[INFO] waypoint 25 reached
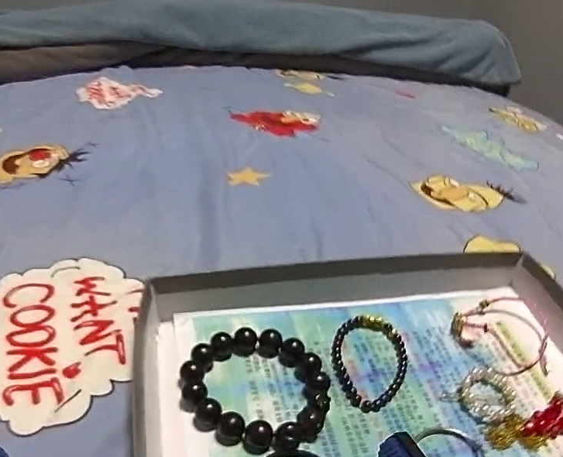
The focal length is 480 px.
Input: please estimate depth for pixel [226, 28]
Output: 99.9cm.
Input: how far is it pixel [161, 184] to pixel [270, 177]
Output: 11.7cm.
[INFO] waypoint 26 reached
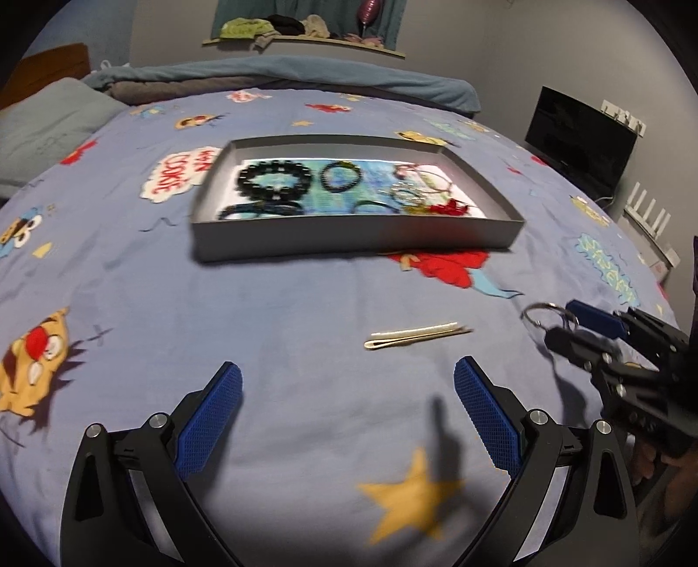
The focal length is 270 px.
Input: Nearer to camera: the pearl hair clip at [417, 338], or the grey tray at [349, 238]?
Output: The pearl hair clip.
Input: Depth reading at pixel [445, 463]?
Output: 10.4cm.
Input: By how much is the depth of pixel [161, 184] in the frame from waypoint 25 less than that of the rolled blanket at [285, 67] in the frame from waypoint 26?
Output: 28.5cm.
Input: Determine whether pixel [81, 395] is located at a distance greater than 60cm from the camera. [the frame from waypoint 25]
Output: No.
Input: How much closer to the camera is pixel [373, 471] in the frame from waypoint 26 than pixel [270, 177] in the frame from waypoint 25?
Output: 41.4cm.
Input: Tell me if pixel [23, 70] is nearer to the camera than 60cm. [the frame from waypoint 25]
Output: No.
